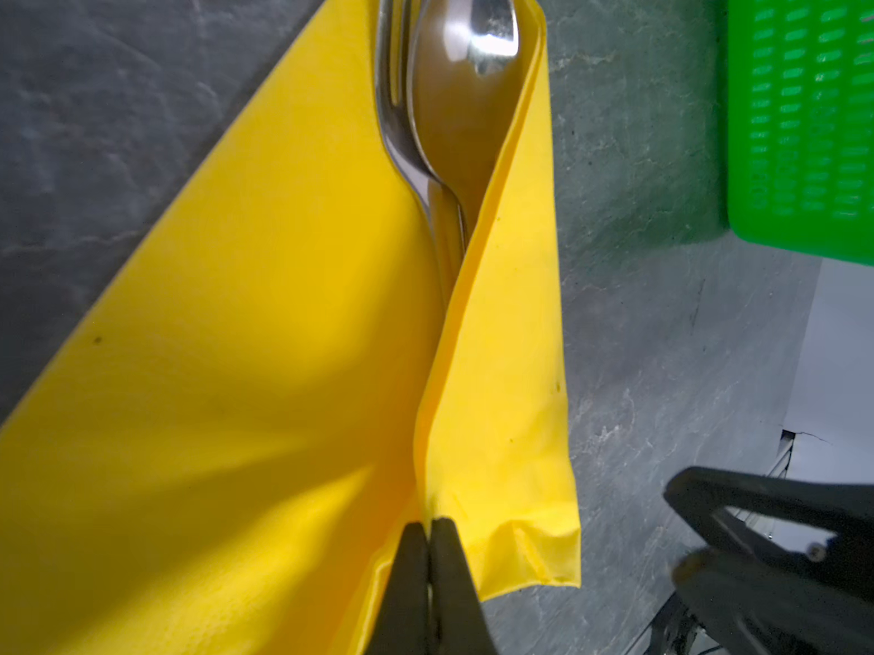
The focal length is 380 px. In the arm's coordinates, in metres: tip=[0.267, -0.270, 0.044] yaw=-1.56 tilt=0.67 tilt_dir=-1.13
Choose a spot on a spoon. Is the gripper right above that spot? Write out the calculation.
Spoon: pixel (464, 73)
Going straight down, the gripper lands at: (363, 489)
Gap right in the image ≈ 0.023 m
Gap up in the image ≈ 0.109 m
Image right, in the arm's axes = (cos(yaw), sin(yaw)) = (cos(-1.56), sin(-1.56)) = (0.011, -1.000)
Image up, in the arm's axes = (-sin(yaw), cos(yaw)) = (1.000, 0.011)
Move = gap right * image right + gap up * image up = 0.023 * (0.011, -1.000) + 0.109 * (1.000, 0.011) = (0.109, -0.022) m
New position = tip + move = (0.267, -0.270) + (0.109, -0.022) = (0.376, -0.292) m
Distance to move = sqrt(0.109^2 + (-0.022)^2) = 0.111 m
Lined up (within 0.02 m)? 0.111 >= 0.02, so no
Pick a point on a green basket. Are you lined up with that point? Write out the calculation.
Green basket: pixel (836, 71)
Going straight down, the gripper lands at: (363, 489)
Gap right in the image ≈ 0.203 m
Gap up in the image ≈ 0.138 m
Image right, in the arm's axes = (cos(yaw), sin(yaw)) = (cos(-1.56), sin(-1.56)) = (0.011, -1.000)
Image up, in the arm's axes = (-sin(yaw), cos(yaw)) = (1.000, 0.011)
Move = gap right * image right + gap up * image up = 0.203 * (0.011, -1.000) + 0.138 * (1.000, 0.011) = (0.140, -0.201) m
New position = tip + move = (0.267, -0.270) + (0.140, -0.201) = (0.407, -0.471) m
Distance to move = sqrt(0.140^2 + (-0.201)^2) = 0.245 m
Lined up (within 0.02 m)? 0.245 >= 0.02, so no
